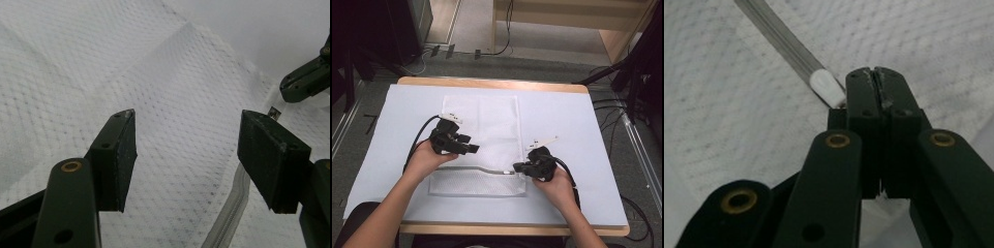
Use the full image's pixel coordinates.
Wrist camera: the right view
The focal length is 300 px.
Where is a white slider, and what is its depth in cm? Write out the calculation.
Location: (822, 83)
Endpoints: (819, 96), (836, 80)
Size in pixels = sqrt((836 - 819)^2 + (96 - 80)^2) = 23 px
Actual size: about 1.0 cm
Distance from the camera = focal length * actual size / size in pixels = 300 * 1.0 / 23 = 13.0 cm
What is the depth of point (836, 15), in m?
0.153
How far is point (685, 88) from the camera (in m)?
0.146
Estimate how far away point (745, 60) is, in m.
0.147
